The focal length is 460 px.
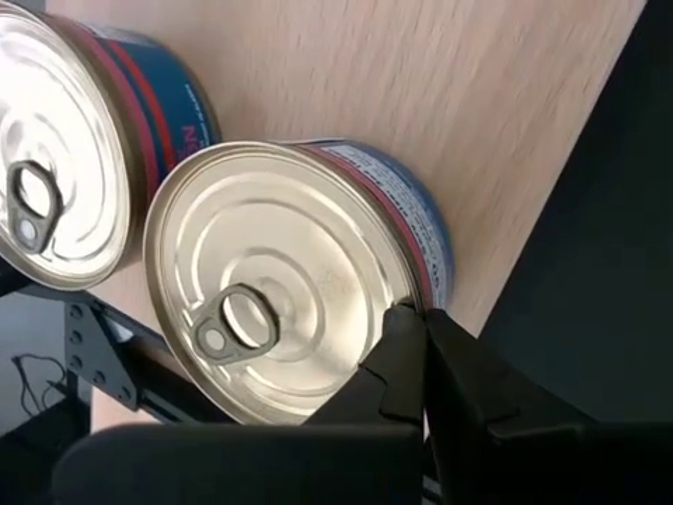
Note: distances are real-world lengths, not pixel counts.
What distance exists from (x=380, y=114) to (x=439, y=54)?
0.078ft

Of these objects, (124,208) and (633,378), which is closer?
(124,208)

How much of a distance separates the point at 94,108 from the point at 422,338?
0.367ft

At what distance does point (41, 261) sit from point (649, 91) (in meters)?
0.214

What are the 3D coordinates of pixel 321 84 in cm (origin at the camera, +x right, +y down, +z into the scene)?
(-0.4, -5.2, 14.1)

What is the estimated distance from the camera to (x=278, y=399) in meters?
0.134

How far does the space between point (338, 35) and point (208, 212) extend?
0.064 meters

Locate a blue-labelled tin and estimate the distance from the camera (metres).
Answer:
(285, 274), 0.118 metres

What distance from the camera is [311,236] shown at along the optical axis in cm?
11.2

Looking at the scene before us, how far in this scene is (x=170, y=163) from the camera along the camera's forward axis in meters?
0.147

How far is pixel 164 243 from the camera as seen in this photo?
135 mm

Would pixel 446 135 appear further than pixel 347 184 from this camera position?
Yes

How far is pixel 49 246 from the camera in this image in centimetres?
16.3

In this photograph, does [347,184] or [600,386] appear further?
[600,386]

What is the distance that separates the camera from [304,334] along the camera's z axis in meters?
0.121

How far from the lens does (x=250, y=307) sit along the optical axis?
12.4 centimetres

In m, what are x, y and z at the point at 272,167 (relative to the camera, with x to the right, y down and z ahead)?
(-0.015, -0.020, 0.110)

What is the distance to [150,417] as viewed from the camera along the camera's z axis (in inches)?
11.77
